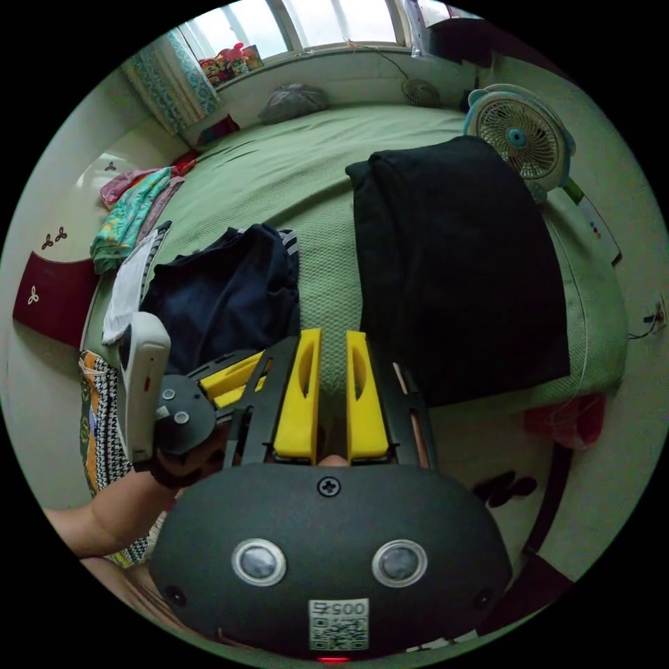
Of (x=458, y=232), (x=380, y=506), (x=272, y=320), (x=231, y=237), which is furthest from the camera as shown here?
(x=231, y=237)

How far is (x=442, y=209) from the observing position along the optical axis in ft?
0.457

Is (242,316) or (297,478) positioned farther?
(242,316)

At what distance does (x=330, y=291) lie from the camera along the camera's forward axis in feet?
0.916

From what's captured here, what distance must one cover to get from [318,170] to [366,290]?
44.5 cm

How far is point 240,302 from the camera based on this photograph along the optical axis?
29.9 cm

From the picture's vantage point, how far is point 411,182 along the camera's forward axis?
0.519 feet

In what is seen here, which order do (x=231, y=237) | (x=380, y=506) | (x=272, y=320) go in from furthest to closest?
(x=231, y=237) > (x=272, y=320) > (x=380, y=506)

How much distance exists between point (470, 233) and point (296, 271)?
249 millimetres

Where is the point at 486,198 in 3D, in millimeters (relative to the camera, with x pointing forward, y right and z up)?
(118, 137, 128)

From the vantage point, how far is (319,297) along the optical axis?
0.919ft

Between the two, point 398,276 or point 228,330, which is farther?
point 228,330

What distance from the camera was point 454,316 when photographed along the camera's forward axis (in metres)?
0.126

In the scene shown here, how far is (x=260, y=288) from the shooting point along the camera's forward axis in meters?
0.292

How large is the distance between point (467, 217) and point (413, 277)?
81mm

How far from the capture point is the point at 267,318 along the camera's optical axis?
0.898ft

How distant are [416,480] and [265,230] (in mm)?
368

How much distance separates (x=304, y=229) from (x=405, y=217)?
22.3 centimetres

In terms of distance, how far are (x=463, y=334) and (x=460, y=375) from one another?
31 millimetres

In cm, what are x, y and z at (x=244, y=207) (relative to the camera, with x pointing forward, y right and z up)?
(39.2, -23.0, 32.9)

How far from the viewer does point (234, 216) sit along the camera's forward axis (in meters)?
0.390

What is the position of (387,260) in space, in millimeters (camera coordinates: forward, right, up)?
(164, 46, 70)

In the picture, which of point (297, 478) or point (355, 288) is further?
point (355, 288)
